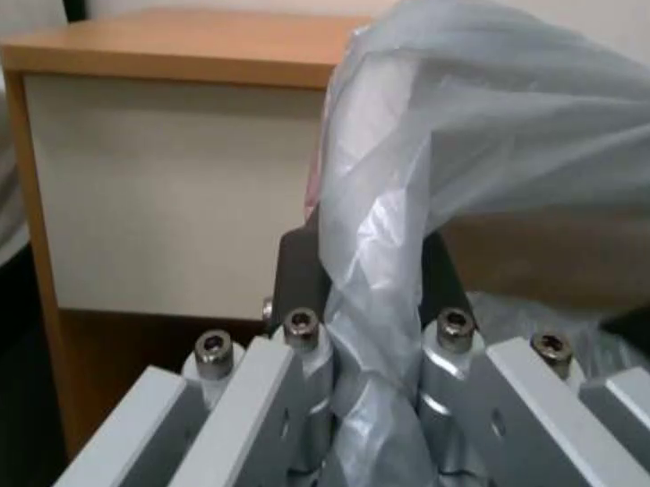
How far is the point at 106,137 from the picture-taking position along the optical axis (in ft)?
1.024

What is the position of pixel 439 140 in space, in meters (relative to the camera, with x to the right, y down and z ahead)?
(0.029, -0.020, 0.113)

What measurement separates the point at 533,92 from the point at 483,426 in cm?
7.1

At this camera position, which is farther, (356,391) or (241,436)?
(356,391)

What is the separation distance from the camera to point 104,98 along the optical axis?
0.303 meters

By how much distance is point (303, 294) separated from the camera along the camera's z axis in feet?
0.365

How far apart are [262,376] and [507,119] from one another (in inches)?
3.25

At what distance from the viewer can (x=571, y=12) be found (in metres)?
0.606

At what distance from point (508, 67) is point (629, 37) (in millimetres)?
656

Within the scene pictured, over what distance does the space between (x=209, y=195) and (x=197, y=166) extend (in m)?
0.018

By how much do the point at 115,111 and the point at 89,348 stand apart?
0.626 feet

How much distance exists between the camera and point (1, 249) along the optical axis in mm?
384

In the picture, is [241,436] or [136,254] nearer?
[241,436]

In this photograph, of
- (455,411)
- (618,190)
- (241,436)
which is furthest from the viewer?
(618,190)

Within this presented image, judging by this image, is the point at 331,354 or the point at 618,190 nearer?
the point at 331,354

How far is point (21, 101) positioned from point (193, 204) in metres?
0.130

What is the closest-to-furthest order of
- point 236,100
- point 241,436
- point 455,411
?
point 241,436 → point 455,411 → point 236,100

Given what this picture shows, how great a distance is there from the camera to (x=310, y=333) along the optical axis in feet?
0.319

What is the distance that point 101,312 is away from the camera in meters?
0.366

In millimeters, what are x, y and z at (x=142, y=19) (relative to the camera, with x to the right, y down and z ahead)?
(-194, -180, 457)

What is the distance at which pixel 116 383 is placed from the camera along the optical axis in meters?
0.469

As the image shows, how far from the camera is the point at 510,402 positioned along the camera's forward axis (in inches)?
3.15

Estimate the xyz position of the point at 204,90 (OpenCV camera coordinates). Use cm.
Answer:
(-8.3, -8.0, 30.1)
